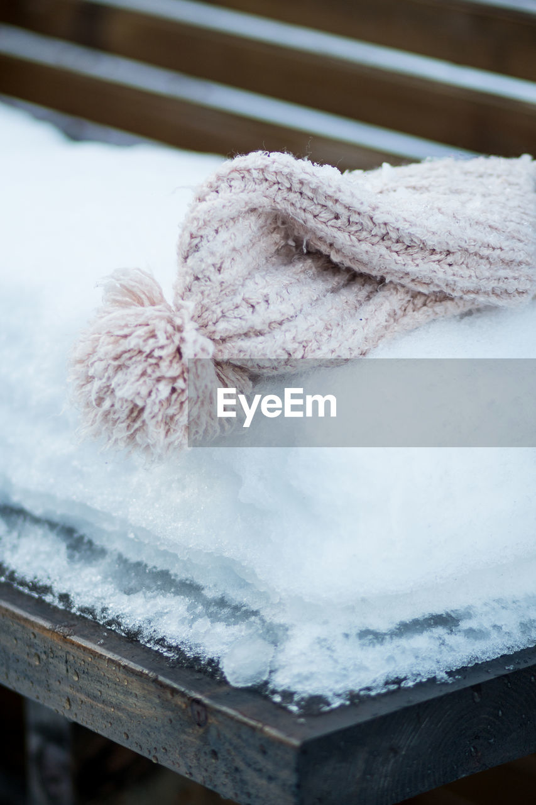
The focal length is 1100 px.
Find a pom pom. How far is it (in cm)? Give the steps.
Location: (140, 367)
Edge pixels: (137, 269), (142, 449)
Apparent size = sqrt((142 - 137)^2 + (449 - 269)^2) = 180 px
Physical size: about 8.5 cm
Depth = focal length * physical size / apparent size = 1100 * 8.5 / 180 = 51.9 cm
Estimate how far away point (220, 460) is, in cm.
57.4
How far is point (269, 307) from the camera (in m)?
0.55
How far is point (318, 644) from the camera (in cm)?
53.0
